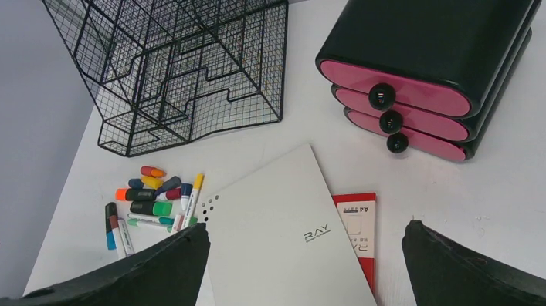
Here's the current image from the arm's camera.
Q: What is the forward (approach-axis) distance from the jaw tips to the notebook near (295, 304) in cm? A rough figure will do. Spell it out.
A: nine centimetres
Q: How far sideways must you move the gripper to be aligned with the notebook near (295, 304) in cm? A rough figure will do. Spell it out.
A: left two centimetres
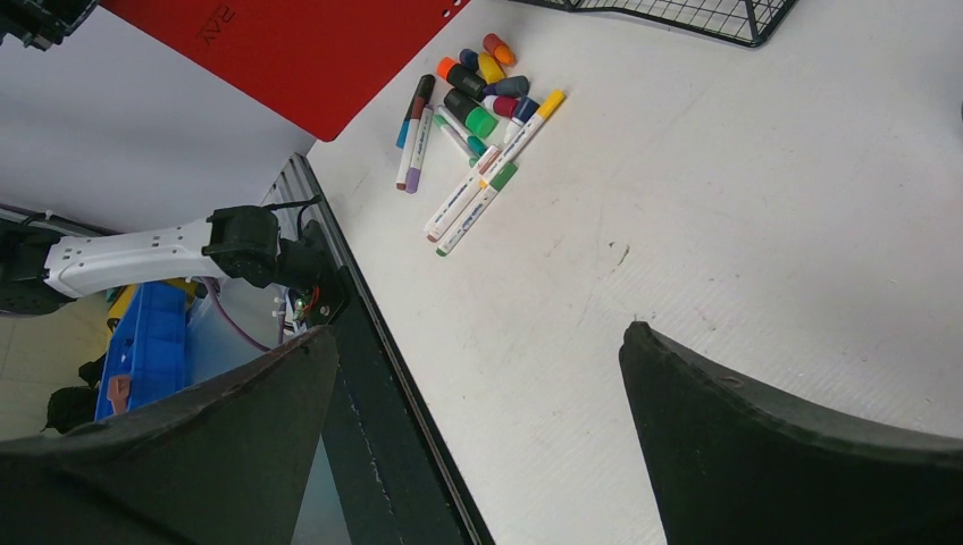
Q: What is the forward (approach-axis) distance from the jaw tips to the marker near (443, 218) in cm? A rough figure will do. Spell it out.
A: thirty-one centimetres
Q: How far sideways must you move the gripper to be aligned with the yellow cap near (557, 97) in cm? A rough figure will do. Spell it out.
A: right seven centimetres
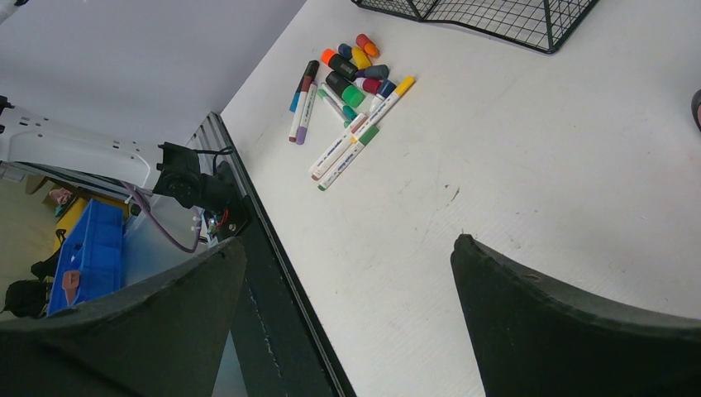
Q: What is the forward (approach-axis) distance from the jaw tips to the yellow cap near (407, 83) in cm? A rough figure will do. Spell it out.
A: thirty-six centimetres
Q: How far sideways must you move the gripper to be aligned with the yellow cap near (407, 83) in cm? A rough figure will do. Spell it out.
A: right eight centimetres
